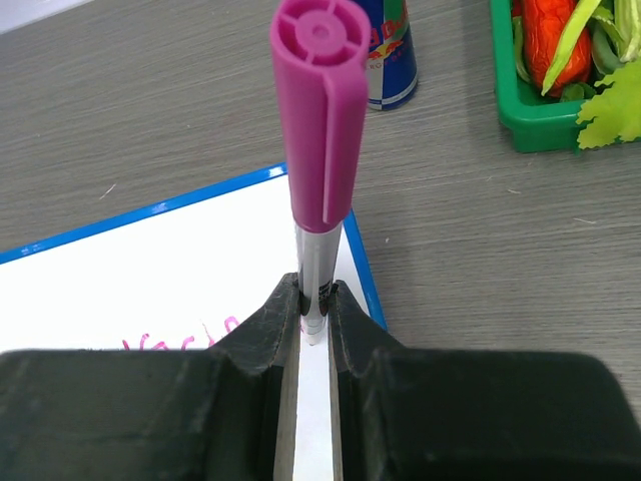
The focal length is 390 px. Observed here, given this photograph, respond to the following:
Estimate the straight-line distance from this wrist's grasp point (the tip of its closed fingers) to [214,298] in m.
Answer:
0.069

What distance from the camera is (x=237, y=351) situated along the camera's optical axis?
0.260 feet

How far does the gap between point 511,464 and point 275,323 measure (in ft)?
0.239

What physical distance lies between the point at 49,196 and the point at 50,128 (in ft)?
0.345

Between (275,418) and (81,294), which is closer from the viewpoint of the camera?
(275,418)

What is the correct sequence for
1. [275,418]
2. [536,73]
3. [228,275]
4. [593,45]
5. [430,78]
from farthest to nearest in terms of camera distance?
[430,78], [536,73], [593,45], [228,275], [275,418]

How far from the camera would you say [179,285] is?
0.197 m

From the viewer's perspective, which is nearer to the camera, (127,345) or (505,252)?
(127,345)

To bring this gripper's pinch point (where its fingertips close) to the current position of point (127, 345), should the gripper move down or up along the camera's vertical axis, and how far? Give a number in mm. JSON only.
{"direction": "down", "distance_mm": 38}

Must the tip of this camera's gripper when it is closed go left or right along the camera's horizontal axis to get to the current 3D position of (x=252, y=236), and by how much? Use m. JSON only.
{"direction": "left", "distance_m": 0.030}

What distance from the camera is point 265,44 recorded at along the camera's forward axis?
16.16 inches

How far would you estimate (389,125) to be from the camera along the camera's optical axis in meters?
0.328

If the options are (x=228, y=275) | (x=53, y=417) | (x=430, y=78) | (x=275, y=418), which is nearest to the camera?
(x=53, y=417)

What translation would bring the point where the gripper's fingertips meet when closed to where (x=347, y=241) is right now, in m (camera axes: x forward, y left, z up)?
(0.033, -0.014, 0.018)

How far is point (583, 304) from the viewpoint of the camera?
0.238 meters

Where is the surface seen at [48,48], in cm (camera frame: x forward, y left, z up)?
(56.0, 39.5, 27.6)

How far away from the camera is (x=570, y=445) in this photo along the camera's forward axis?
30mm

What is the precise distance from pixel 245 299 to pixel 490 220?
18.1 cm

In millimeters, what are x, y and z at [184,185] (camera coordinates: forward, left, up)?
(383, 134, 53)

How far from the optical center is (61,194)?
0.442m

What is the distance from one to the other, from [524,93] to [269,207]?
0.225 m

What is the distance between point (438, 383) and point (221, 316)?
0.176 m

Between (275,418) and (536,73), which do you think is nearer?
(275,418)

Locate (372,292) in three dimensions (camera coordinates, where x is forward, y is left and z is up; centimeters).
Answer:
(18.4, -2.3, -2.4)

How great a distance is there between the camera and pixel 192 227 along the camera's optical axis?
190 millimetres

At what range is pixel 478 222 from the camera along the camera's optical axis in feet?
0.907

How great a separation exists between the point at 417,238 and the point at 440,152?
2.85 inches
